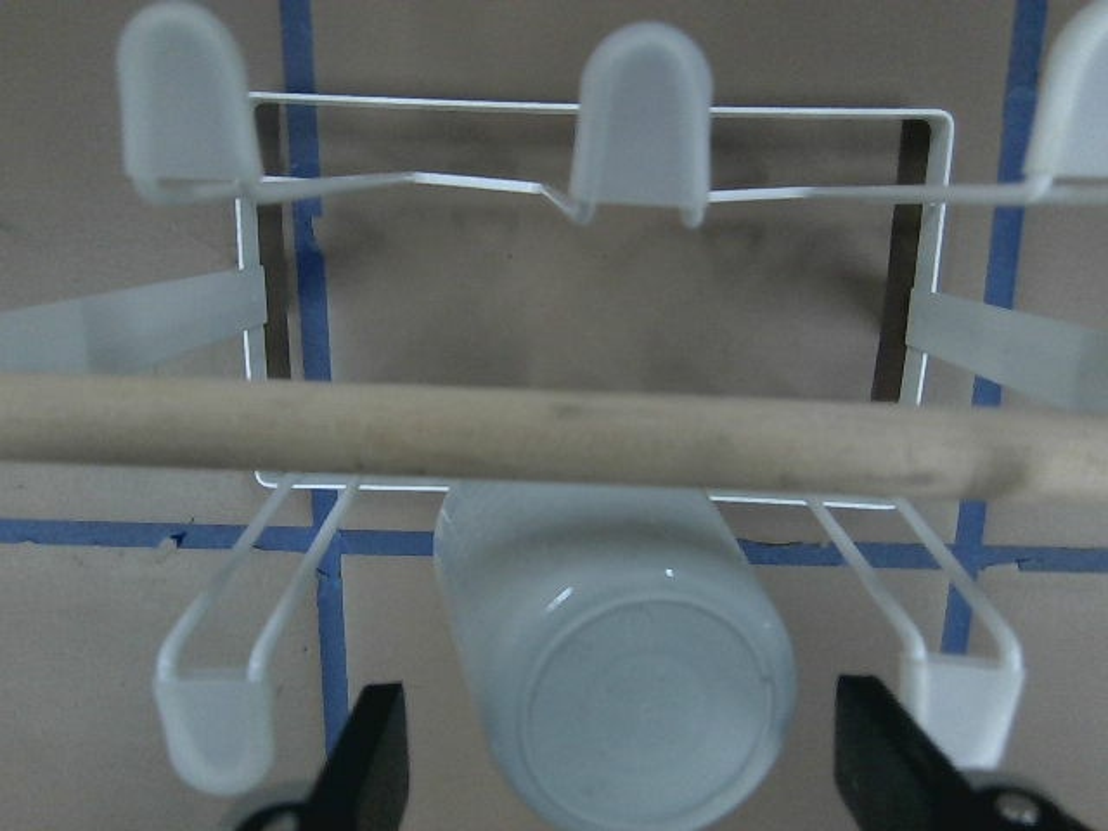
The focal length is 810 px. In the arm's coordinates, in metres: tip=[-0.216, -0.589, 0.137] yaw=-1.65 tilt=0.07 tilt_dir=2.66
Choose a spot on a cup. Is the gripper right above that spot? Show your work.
Cup: pixel (613, 684)
Going straight down, the gripper lands at: (616, 705)
Gap right in the image ≈ -0.001 m
Gap up in the image ≈ 0.015 m
Image right, in the arm's axes = (cos(yaw), sin(yaw)) = (cos(-1.65), sin(-1.65)) = (-0.079, -0.997)
Image up, in the arm's axes = (-sin(yaw), cos(yaw)) = (0.997, -0.079)
Move = gap right × image right + gap up × image up = -0.001 × (-0.079, -0.997) + 0.015 × (0.997, -0.079) = (0.015, 0.000) m
Goal = tip + move = (-0.216, -0.589) + (0.015, 0.000) = (-0.201, -0.589) m
Length of the move = √(0.015² + 0.000²) = 0.015 m
Lined up (within 0.02 m)? 0.015 < 0.02, so yes
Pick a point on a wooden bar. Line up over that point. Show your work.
Wooden bar: pixel (518, 433)
Going straight down, the gripper lands at: (616, 705)
Gap right in the image ≈ -0.014 m
Gap up in the image ≈ 0.063 m
Image right, in the arm's axes = (cos(yaw), sin(yaw)) = (cos(-1.65), sin(-1.65)) = (-0.079, -0.997)
Image up, in the arm's axes = (-sin(yaw), cos(yaw)) = (0.997, -0.079)
Move = gap right × image right + gap up × image up = -0.014 × (-0.079, -0.997) + 0.063 × (0.997, -0.079) = (0.064, 0.009) m
Goal = tip + move = (-0.216, -0.589) + (0.064, 0.009) = (-0.152, -0.580) m
Length of the move = √(0.064² + 0.009²) = 0.065 m
Lined up to begin with (within 0.02 m)? 0.065 ≥ 0.02, so no
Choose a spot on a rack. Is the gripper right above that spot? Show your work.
Rack: pixel (643, 104)
Going straight down, the gripper lands at: (616, 705)
Gap right in the image ≈ 0.004 m
Gap up in the image ≈ 0.109 m
Image right, in the arm's axes = (cos(yaw), sin(yaw)) = (cos(-1.65), sin(-1.65)) = (-0.079, -0.997)
Image up, in the arm's axes = (-sin(yaw), cos(yaw)) = (0.997, -0.079)
Move = gap right × image right + gap up × image up = 0.004 × (-0.079, -0.997) + 0.109 × (0.997, -0.079) = (0.108, -0.013) m
Goal = tip + move = (-0.216, -0.589) + (0.108, -0.013) = (-0.108, -0.602) m
Length of the move = √(0.108² + (-0.013)²) = 0.109 m
Lined up (within 0.02 m)? 0.109 ≥ 0.02, so no
